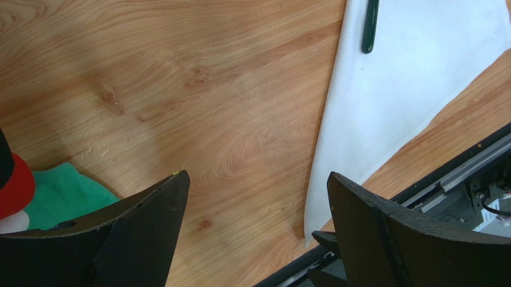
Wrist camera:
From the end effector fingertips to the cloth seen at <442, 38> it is 15.7 inches.
